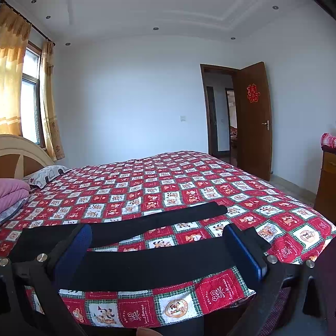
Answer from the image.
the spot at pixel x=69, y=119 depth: 2206mm.
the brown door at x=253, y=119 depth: 2511mm.
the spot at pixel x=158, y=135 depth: 2615mm.
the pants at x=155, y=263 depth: 354mm.
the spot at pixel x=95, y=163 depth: 2479mm.
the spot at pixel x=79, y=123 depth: 2268mm.
